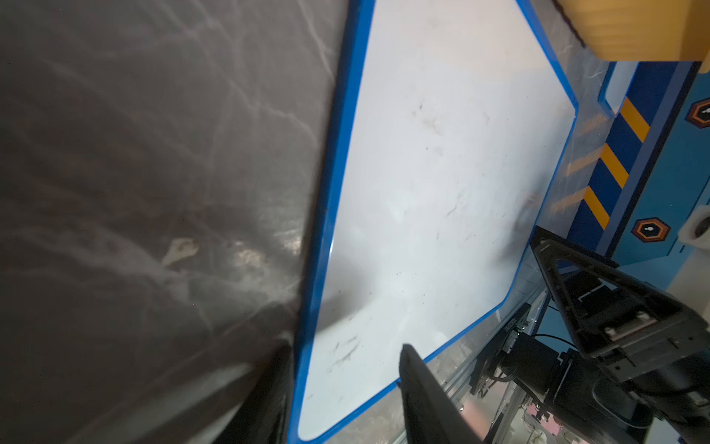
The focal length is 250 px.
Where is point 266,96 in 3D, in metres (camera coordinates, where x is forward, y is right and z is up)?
(0.061, -0.020, 0.028)

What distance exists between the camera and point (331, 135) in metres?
0.076

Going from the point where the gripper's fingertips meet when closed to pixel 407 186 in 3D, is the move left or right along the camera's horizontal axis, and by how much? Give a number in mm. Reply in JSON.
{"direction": "right", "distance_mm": 25}

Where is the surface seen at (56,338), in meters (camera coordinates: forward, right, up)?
(0.050, -0.059, -0.023)

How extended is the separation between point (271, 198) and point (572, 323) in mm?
253

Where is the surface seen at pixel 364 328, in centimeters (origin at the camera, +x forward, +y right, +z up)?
(11.9, 0.8, -5.0)

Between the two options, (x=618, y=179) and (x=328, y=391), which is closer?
(x=328, y=391)

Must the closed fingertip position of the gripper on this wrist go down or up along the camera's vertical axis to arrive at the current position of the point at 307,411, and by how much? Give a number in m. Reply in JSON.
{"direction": "down", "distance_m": 0.030}

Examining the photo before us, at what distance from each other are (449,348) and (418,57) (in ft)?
0.738

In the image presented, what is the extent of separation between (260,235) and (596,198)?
69.1 centimetres

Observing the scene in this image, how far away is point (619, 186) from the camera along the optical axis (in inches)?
19.07

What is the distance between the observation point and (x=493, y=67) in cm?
11.7

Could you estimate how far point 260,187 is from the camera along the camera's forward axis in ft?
0.220

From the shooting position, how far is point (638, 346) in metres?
0.175

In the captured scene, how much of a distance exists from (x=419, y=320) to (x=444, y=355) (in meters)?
0.094

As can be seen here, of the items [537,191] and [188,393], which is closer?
[188,393]

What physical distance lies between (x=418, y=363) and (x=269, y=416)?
4.7 cm

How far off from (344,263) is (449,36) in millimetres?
88

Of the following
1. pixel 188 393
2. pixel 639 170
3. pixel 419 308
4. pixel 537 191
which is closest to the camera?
pixel 188 393

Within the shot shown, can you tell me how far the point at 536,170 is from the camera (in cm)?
22.4

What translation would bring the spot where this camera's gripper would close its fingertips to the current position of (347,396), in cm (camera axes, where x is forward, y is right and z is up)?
(3.5, 0.0, -3.7)

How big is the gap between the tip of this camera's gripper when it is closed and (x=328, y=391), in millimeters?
34

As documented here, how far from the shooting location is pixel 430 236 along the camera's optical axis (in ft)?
0.428

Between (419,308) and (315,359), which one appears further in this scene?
(419,308)

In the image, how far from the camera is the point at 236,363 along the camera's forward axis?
0.263ft

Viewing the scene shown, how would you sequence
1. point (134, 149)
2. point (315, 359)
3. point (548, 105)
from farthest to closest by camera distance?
1. point (548, 105)
2. point (315, 359)
3. point (134, 149)

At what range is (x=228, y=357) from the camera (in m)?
0.077
